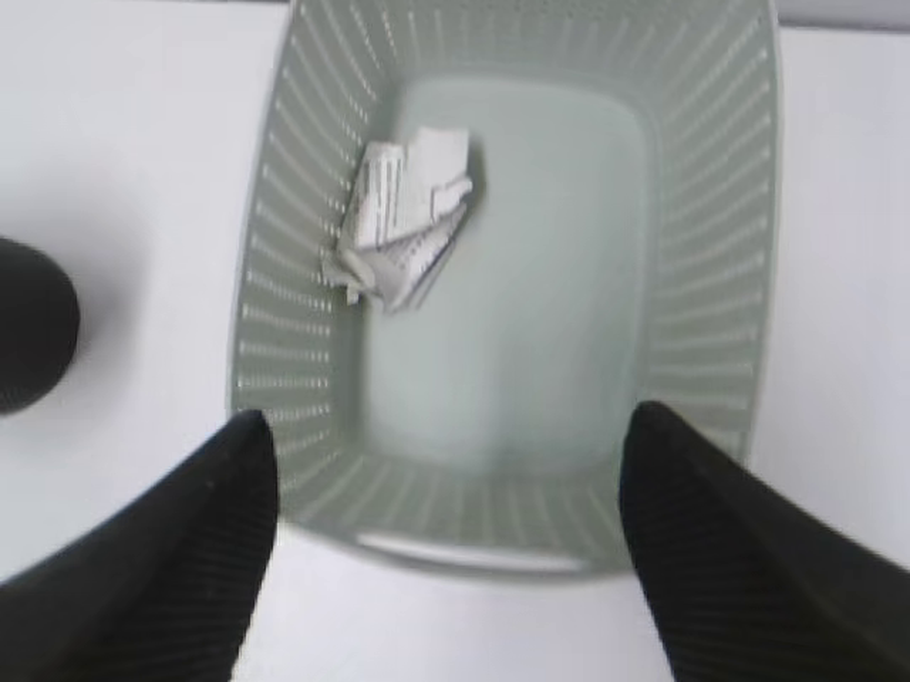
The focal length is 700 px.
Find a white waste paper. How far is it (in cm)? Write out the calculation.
Location: (405, 212)
Endpoints: (372, 296), (435, 130)
Apparent size = sqrt((435 - 372)^2 + (296 - 130)^2) = 178 px
Real size: about 7.0 cm
Distance = focal length * real size / apparent size = 700 * 7.0 / 178 = 27.5 cm
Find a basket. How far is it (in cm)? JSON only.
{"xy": [450, 432], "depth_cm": 27.6}
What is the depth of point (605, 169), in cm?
29.2
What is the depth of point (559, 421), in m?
0.28
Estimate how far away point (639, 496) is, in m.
0.11
